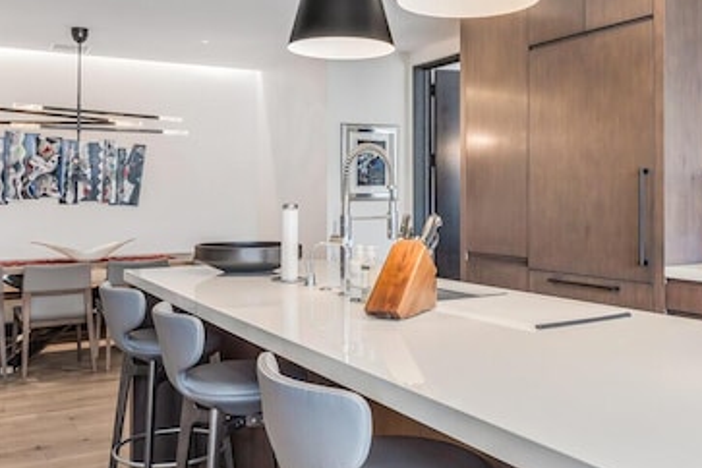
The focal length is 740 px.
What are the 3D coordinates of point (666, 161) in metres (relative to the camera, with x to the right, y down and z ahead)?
(1.41, -0.32, 3.25)

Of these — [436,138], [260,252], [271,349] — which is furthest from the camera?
[436,138]

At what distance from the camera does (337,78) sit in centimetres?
613

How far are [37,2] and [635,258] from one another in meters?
3.87

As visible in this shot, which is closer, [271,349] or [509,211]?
[271,349]

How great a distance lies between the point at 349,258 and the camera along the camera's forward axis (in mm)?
2492

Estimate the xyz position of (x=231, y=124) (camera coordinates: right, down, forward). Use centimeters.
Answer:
(-119, -110, 747)

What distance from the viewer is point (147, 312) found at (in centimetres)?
327

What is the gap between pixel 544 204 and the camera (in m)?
3.93

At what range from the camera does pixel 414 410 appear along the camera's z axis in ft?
4.17

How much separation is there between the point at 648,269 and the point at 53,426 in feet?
10.4

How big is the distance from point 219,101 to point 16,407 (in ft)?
12.4

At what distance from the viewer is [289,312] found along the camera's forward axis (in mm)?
2152

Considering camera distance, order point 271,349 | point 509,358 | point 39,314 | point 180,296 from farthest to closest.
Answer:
point 39,314 → point 180,296 → point 271,349 → point 509,358

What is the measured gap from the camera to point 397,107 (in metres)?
6.33

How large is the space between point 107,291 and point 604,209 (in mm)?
2294

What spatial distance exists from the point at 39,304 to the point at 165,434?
256cm

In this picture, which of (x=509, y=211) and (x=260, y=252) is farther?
(x=509, y=211)

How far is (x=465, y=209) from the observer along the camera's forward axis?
4.57 metres

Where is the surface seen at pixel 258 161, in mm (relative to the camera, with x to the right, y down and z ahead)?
(-935, -741, 7591)

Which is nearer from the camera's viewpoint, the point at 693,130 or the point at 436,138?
the point at 693,130

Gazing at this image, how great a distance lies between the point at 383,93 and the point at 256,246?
326 cm

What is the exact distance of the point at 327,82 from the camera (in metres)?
6.13
